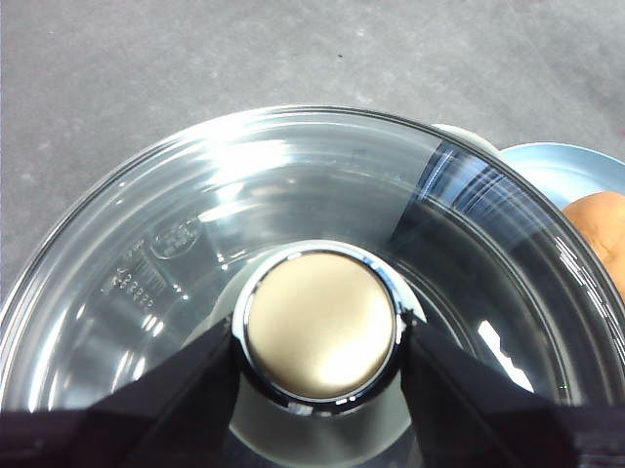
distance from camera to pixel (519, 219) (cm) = 18.1
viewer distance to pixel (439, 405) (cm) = 10.1
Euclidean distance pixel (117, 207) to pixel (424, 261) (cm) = 13.1
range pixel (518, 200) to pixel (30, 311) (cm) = 19.5
